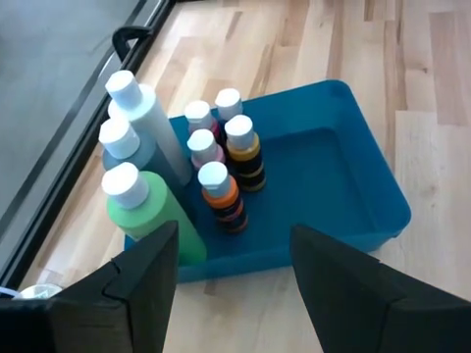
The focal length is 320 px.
From the camera's view, does putting your hand on the left side of the orange-banded bottle near [221, 194] and pushing move the orange-banded bottle near [221, 194] toward the white cap near [123, 184]? -> no
Viewed from the camera, which direction does the white cap near [123, 184] move if it trades places with the orange-banded bottle near [221, 194]: left or right? -> right
